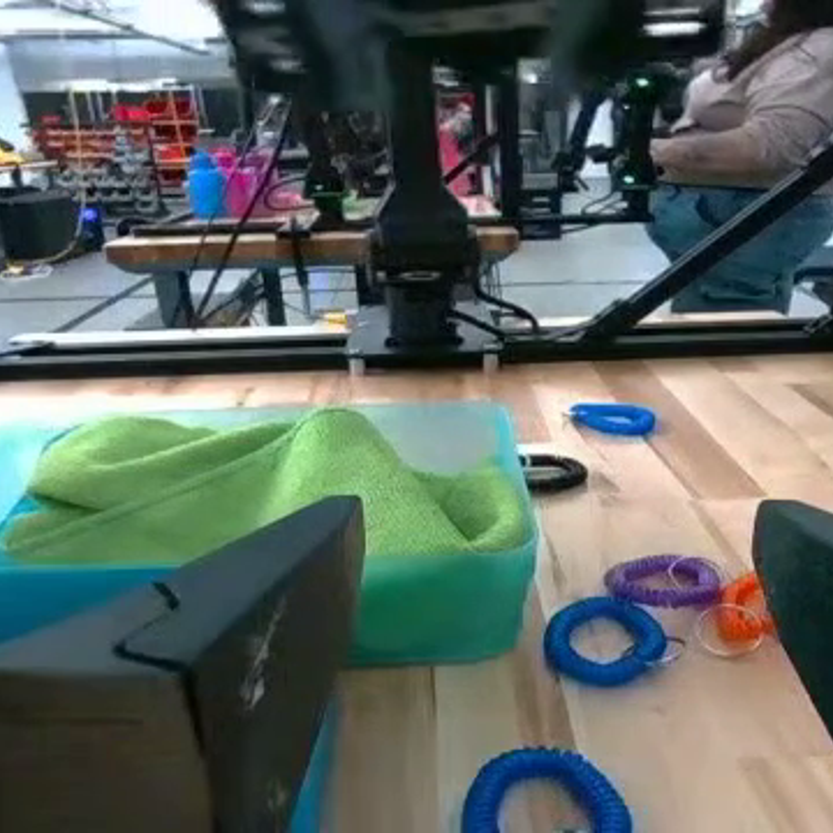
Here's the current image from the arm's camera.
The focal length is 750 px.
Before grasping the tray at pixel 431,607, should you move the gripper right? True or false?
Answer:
false
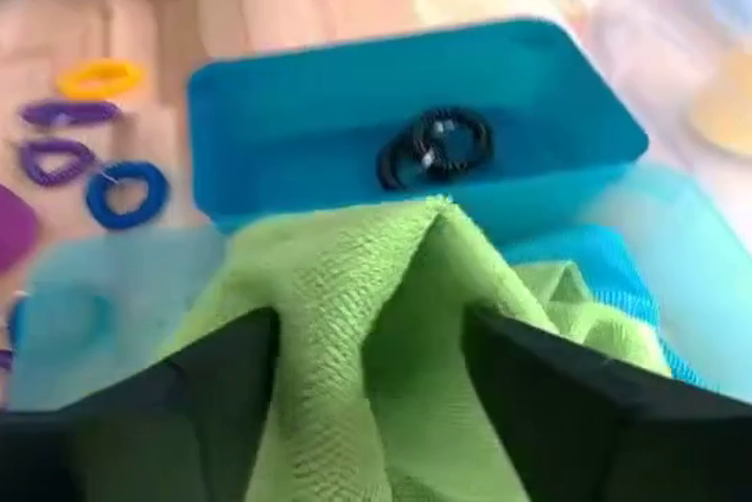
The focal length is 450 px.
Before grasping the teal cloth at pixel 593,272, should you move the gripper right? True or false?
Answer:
true
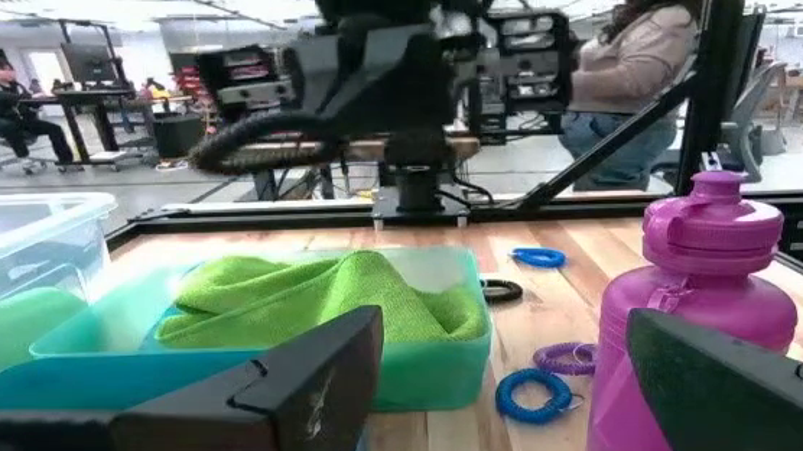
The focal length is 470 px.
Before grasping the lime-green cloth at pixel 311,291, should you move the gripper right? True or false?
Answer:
false
